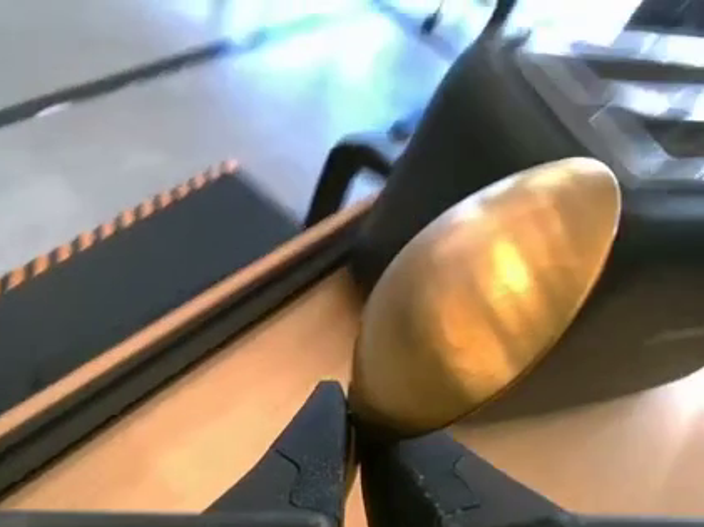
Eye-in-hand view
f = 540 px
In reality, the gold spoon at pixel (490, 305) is twenty-five millimetres wide.
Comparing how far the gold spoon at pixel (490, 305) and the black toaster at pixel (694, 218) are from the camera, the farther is the black toaster.
